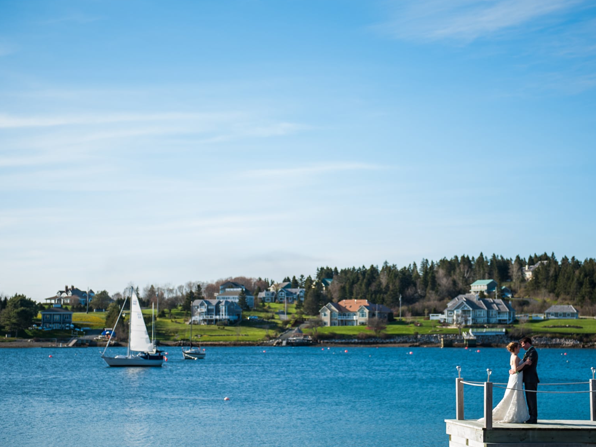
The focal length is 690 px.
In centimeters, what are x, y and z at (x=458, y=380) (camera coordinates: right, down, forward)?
(465, 456, 1983)

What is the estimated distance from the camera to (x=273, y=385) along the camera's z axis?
65130 mm

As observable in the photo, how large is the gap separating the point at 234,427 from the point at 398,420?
9630 millimetres

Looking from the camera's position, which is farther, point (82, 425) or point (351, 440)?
point (82, 425)

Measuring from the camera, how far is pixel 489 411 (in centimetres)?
1757

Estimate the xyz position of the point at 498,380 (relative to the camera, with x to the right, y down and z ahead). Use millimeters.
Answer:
(21651, 16966, 73743)

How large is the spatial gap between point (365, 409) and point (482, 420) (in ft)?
96.2

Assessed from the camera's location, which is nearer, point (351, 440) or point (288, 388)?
point (351, 440)

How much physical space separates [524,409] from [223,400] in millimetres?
37551

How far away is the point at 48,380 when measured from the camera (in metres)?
71.2

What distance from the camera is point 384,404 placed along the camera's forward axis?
50.0m

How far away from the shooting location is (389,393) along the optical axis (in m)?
58.1

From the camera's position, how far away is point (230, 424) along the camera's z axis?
132 feet

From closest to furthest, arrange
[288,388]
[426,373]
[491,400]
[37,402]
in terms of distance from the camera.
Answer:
[491,400]
[37,402]
[288,388]
[426,373]

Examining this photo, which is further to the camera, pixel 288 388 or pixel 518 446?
pixel 288 388

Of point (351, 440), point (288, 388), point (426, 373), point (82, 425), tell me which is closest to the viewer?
point (351, 440)

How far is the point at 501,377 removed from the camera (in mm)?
77692

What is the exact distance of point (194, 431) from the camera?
37841mm

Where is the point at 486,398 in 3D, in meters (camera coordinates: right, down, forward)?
(4.79, 4.45, 17.35)

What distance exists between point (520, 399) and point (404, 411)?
2766cm

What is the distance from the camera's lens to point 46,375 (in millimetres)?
76890

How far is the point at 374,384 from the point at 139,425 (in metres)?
30.7

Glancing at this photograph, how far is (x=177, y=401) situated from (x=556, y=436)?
3926cm
